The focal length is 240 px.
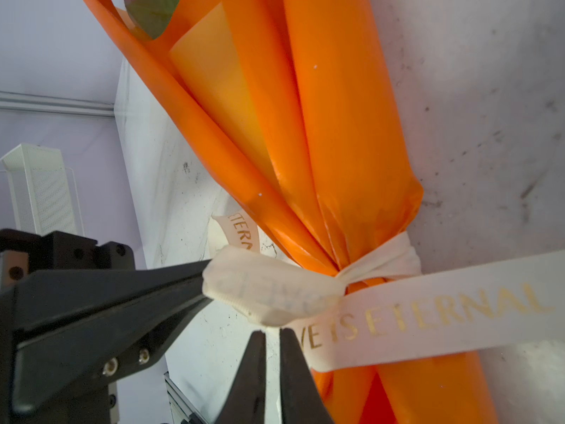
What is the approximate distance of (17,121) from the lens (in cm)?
54.0

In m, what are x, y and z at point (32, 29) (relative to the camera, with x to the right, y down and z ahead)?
(-0.464, -0.316, 0.405)

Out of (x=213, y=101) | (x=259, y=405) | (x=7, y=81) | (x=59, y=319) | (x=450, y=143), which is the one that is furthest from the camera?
(x=7, y=81)

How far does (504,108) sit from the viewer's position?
96 millimetres

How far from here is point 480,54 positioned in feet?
0.320

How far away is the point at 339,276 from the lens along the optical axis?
0.104 meters

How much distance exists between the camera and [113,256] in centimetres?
14.2

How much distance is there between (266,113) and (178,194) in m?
0.309

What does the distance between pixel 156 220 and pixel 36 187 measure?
0.228m

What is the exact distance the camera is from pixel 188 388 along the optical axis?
19.45 inches

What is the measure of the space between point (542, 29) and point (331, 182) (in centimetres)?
8.6

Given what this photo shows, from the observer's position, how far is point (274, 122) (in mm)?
105

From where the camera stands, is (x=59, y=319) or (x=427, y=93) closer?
(x=59, y=319)

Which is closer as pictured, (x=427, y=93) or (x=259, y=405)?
(x=259, y=405)

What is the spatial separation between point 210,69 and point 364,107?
0.094 m

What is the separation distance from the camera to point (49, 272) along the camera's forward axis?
9.1cm

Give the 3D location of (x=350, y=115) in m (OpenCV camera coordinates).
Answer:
(0.027, -0.037, 0.097)
